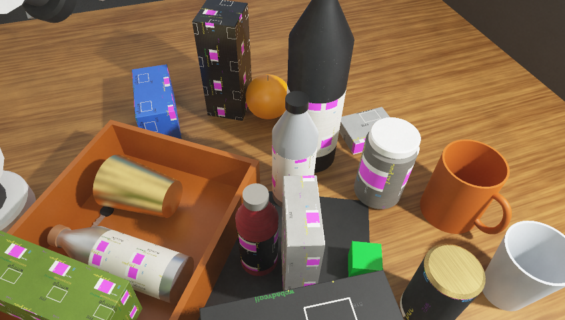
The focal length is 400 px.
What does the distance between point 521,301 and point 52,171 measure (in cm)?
72.4

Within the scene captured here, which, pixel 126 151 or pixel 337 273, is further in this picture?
pixel 126 151

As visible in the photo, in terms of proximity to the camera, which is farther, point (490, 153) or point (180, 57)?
point (180, 57)

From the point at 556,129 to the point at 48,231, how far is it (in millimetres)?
891

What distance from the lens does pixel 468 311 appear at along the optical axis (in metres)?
0.536

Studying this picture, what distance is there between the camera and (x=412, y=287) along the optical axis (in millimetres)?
485

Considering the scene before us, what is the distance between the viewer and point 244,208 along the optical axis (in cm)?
47.2

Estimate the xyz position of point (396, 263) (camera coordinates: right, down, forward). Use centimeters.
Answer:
(16.4, 14.8, 58.0)

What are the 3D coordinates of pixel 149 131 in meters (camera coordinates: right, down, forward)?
(-0.211, -0.045, 0.641)

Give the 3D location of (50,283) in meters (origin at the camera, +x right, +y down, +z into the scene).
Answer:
(-0.231, 0.123, 0.401)

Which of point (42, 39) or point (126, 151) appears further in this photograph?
point (42, 39)

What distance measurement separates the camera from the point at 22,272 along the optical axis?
1.325 ft

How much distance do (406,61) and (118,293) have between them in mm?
755

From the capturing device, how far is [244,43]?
68.6 centimetres

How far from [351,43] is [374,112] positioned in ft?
0.809

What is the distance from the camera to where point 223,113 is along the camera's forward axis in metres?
0.762

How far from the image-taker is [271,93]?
715mm

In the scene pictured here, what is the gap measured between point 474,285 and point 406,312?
0.113m

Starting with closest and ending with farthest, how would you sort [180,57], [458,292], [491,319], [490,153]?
[458,292] → [491,319] → [490,153] → [180,57]

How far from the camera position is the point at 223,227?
0.528 meters

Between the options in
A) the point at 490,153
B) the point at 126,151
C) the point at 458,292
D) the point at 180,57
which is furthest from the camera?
the point at 180,57

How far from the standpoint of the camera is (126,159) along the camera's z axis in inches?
23.84

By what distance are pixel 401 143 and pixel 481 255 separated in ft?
0.698
